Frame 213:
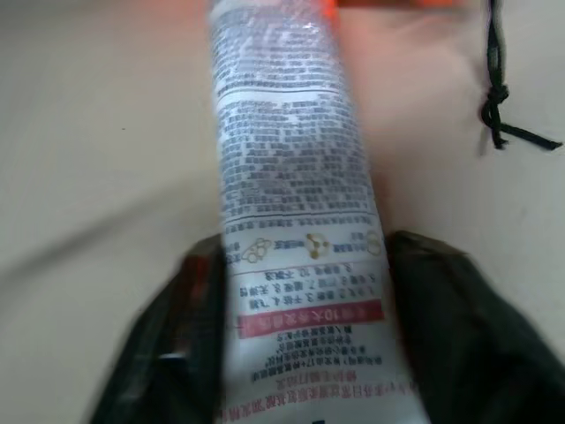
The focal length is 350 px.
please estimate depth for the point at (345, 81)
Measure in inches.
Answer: Somewhere near 4 inches.
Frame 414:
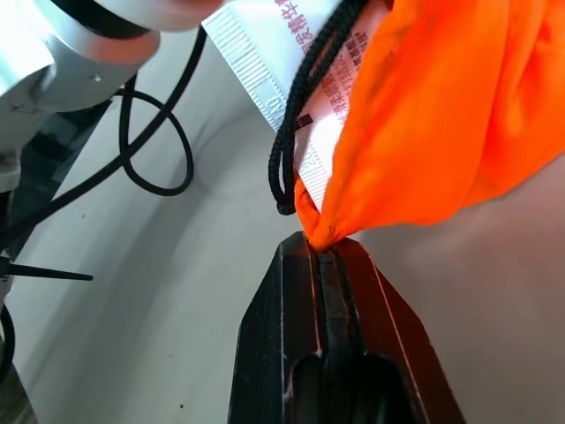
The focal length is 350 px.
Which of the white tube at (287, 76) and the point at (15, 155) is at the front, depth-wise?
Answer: The white tube at (287, 76) is nearer.
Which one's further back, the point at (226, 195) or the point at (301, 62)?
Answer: I think the point at (226, 195).
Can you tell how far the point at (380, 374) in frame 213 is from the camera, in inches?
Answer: The camera is 3 inches from the point at (380, 374) in frame 213.
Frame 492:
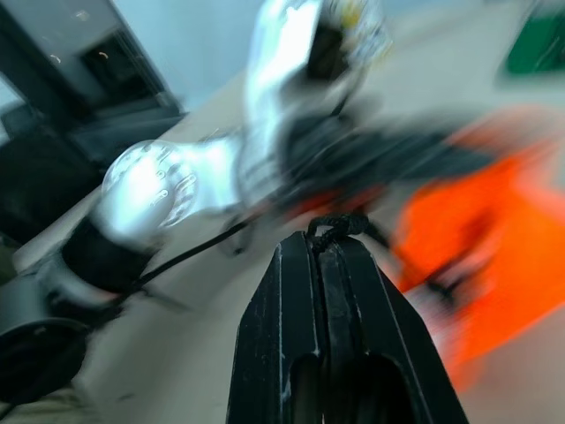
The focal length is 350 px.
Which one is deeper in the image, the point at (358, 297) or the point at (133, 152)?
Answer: The point at (133, 152) is farther.
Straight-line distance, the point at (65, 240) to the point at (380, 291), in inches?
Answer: About 10 inches apart.
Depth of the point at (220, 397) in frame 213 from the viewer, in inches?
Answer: The depth is 3 inches.
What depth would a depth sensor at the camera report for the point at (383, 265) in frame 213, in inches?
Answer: Close to 3 inches.
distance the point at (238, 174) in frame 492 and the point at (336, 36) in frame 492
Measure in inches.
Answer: About 4 inches apart.
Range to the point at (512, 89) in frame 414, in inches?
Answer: Around 3 inches.
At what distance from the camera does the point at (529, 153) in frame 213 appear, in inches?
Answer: 4 inches or so.
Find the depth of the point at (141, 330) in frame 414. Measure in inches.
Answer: Somewhere near 8 inches.
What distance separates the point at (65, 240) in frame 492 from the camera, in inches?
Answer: 10 inches.
